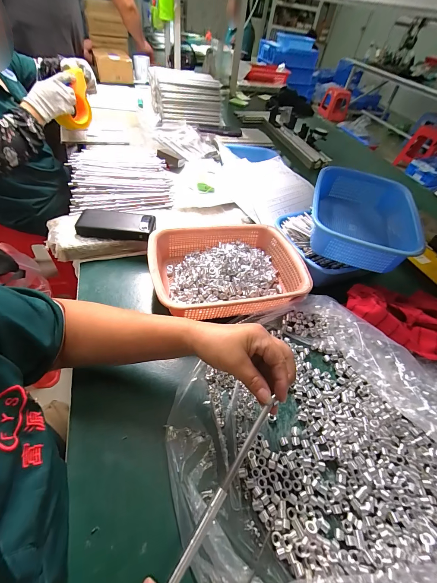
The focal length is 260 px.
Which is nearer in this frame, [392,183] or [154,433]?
[154,433]

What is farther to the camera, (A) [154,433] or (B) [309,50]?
(B) [309,50]

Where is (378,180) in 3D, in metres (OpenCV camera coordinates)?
(0.368, -0.255, 0.602)

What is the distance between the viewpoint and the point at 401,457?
1.212 ft

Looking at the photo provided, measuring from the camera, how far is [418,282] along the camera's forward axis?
2.150 ft

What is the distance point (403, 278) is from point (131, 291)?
0.664 meters

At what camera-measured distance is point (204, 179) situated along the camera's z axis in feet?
2.770

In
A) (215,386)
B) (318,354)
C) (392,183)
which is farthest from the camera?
(392,183)

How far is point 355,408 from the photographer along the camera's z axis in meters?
0.409

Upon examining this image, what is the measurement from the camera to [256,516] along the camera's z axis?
0.314 m

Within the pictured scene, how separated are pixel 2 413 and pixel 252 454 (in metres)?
0.289

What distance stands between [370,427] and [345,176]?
535mm

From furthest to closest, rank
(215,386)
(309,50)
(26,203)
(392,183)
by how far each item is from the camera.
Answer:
1. (309,50)
2. (26,203)
3. (392,183)
4. (215,386)

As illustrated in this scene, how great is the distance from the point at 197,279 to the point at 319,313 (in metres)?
0.247

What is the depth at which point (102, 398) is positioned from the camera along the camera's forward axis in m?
0.383

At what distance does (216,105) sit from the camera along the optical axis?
3.432 ft

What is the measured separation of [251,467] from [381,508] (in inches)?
6.54

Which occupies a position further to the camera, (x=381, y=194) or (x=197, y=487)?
(x=381, y=194)

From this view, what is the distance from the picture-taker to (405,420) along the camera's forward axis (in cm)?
39.2

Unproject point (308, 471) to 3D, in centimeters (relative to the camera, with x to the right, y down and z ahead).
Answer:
(11.9, 23.8, 34.6)

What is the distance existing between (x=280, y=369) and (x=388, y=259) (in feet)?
1.094

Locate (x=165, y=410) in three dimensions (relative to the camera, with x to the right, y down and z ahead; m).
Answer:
(-0.076, 0.172, 0.379)

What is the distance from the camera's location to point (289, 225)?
612mm
